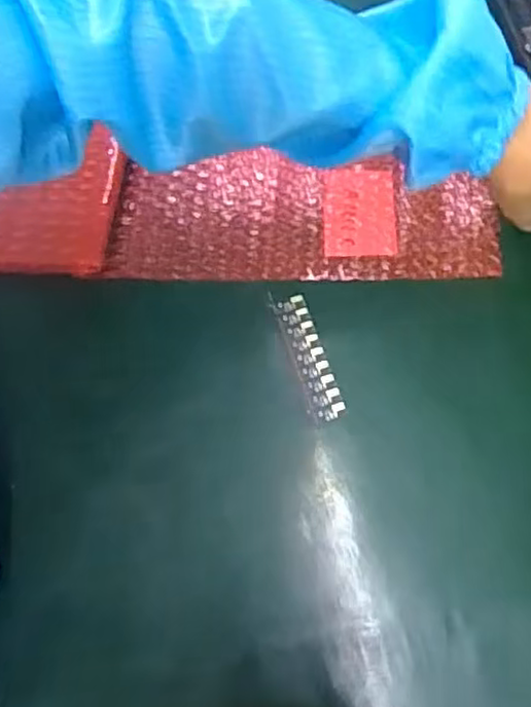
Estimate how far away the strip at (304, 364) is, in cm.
45.0
